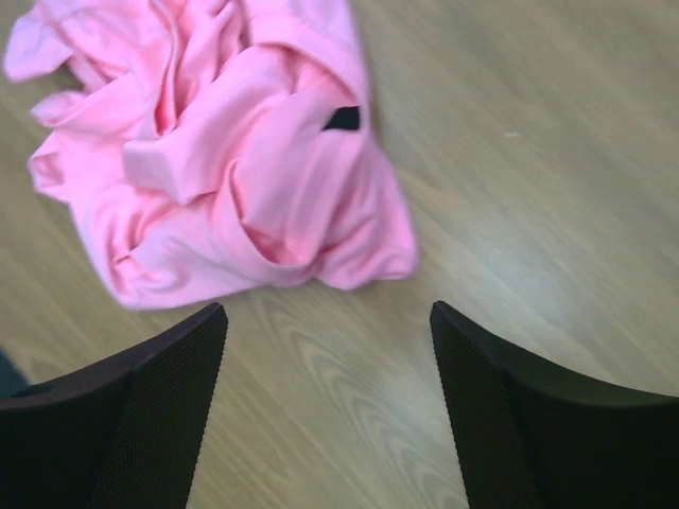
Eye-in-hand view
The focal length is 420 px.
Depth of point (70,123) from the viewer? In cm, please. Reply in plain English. The range from the camera to point (70,123) is 26.6 cm.
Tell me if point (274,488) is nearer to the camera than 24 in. yes
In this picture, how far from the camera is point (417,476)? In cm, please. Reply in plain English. The range from the camera to point (417,476) is 28.0 cm.
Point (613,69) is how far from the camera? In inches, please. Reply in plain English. Along the camera's viewing axis, point (613,69) is 9.6 in out.
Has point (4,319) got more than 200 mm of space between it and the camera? yes
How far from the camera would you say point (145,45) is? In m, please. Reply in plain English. Point (145,45) sits 0.261 m from the camera.
